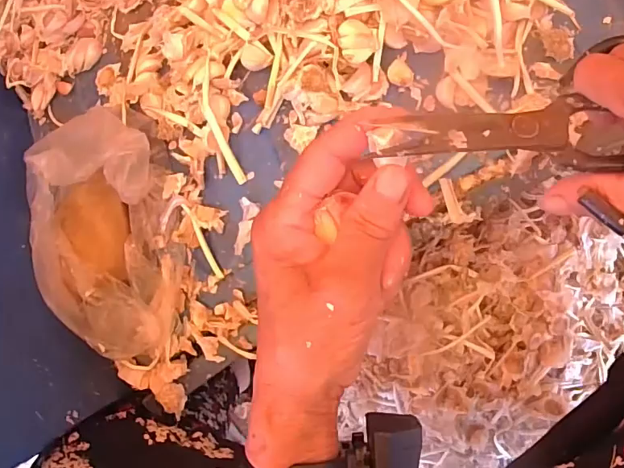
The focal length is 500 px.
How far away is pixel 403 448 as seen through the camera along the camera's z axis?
0.241 metres

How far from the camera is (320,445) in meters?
0.221

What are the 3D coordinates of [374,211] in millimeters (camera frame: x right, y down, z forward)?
(27, -10, 213)

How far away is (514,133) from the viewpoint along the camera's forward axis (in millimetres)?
195

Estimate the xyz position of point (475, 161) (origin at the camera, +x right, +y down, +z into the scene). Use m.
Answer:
(0.116, -0.055, 0.350)

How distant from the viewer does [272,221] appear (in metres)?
0.218

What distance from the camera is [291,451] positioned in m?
0.212

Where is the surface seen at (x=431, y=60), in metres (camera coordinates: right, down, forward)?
(0.083, -0.139, 0.368)

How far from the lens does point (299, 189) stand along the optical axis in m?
0.216

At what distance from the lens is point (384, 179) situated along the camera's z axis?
0.212m

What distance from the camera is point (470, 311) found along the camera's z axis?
44.9cm

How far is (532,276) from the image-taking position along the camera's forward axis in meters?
0.447
